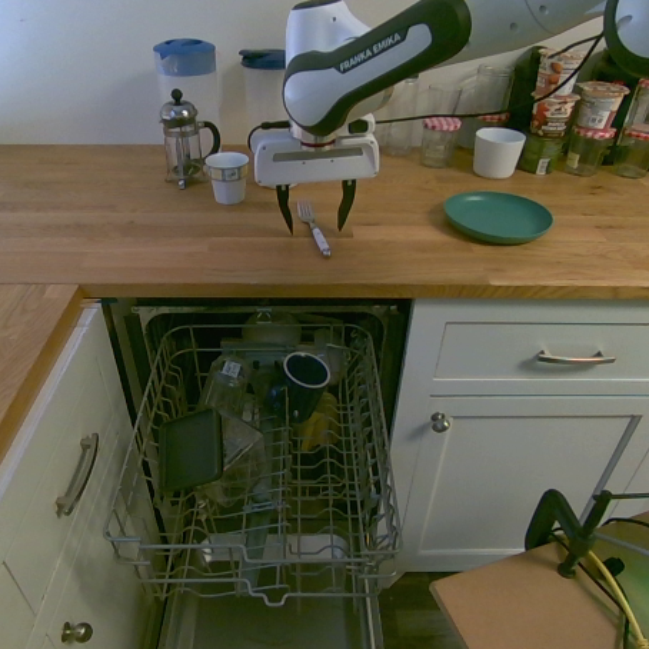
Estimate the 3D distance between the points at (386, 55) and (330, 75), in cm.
7.5
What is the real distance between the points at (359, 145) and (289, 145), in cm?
10.9
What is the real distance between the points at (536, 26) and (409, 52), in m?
0.122
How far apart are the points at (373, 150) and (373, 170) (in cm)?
3.6
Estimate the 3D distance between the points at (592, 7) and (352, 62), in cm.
23.6
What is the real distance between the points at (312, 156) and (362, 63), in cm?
26.2
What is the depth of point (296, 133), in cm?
84.6
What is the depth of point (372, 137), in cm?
86.4
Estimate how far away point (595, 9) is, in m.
0.517
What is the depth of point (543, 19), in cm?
53.8
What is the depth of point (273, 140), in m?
0.863
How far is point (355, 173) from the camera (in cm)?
90.8
